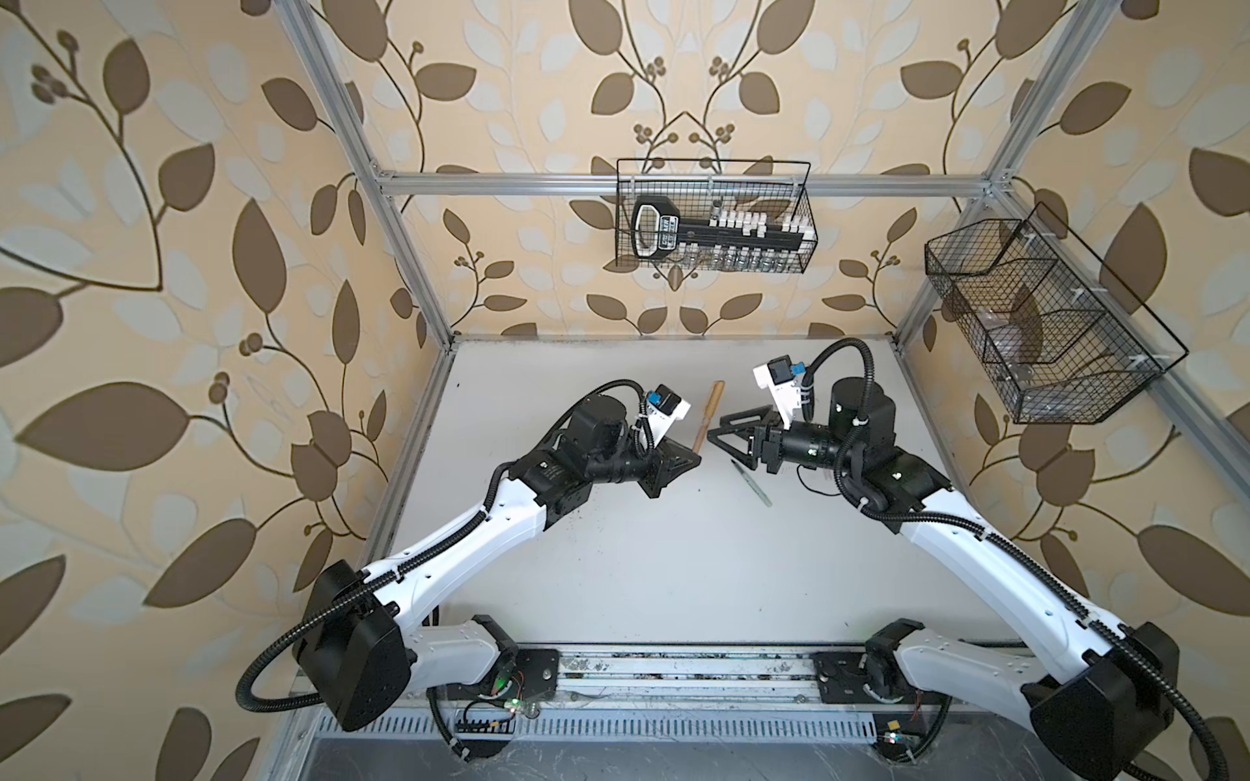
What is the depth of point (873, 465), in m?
0.572
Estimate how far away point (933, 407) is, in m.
1.145
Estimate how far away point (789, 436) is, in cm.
62.3
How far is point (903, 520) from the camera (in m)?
0.516
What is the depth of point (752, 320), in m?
1.215
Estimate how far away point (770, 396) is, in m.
0.625
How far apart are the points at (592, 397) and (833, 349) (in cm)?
29.6
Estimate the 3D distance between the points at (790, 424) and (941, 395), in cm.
74.3
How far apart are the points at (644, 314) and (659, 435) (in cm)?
60.9
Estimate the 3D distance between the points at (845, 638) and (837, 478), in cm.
40.2
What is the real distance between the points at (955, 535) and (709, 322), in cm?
82.4
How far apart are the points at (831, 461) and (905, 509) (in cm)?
10.7
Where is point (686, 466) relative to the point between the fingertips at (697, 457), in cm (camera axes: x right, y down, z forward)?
-1.8, 1.0, -1.7
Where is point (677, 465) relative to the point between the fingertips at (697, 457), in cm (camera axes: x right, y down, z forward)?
-3.1, 1.0, -0.6
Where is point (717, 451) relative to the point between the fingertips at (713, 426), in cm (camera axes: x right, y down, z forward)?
0.0, 3.1, -3.8
